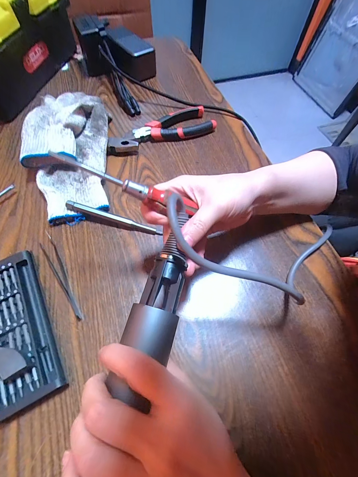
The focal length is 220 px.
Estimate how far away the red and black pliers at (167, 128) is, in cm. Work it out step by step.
Opposite edges: (107, 147), (214, 119)
Real size parallel to the image plane ≈ 19.4 cm
Apparent size = √((214 − 107)² + (147 − 119)²) = 111 px
Depth = focal length × real size / apparent size = 220 × 19.4 / 111 = 38.5 cm
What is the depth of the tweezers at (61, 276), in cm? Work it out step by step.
Opposite edges: (41, 243), (78, 320)
Real size parallel to the image plane ≈ 10.2 cm
Apparent size = √((78 − 41)² + (320 − 243)²) = 85 px
Depth = focal length × real size / apparent size = 220 × 10.2 / 85 = 26.4 cm
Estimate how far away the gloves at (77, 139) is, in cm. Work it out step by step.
Opposite edges: (65, 92), (65, 223)
Real size parallel to the image plane ≈ 19.4 cm
Apparent size = 223 − 92 = 131 px
Depth = focal length × real size / apparent size = 220 × 19.4 / 131 = 32.6 cm
